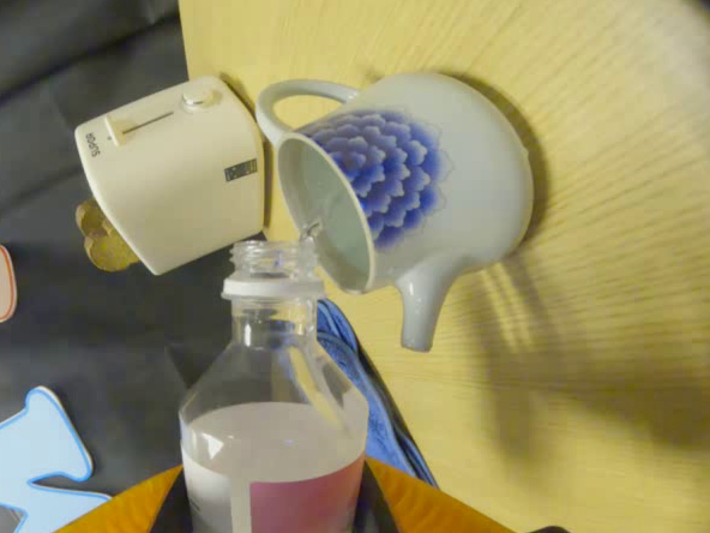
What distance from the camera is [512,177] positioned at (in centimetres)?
11.3

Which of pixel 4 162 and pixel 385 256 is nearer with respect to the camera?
pixel 385 256

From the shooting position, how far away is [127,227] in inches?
12.55

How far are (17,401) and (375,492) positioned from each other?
1.899ft

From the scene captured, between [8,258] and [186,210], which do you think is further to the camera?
[8,258]

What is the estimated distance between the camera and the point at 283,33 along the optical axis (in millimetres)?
202

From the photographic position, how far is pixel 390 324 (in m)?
0.316

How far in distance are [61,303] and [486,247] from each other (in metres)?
0.564

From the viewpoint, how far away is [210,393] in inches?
3.65

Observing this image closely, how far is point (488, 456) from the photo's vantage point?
236mm

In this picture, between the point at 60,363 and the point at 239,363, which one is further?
the point at 60,363

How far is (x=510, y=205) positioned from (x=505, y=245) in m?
0.016

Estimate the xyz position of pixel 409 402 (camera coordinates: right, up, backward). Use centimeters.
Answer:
(5.5, -13.9, -33.2)

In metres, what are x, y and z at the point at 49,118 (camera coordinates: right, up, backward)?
(-0.519, 0.331, -0.481)

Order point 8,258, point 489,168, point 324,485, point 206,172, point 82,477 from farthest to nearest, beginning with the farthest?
point 8,258, point 82,477, point 206,172, point 489,168, point 324,485

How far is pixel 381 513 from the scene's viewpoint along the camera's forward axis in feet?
0.288

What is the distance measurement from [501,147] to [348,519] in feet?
0.456

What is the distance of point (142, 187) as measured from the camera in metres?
0.287

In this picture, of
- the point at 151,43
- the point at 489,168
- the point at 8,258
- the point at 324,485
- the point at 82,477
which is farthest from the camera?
the point at 151,43

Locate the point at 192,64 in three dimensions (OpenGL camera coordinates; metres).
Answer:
(-0.181, 0.296, -0.388)

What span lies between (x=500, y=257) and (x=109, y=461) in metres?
0.555

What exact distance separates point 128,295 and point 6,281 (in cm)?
22.9

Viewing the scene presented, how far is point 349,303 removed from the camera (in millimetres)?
375
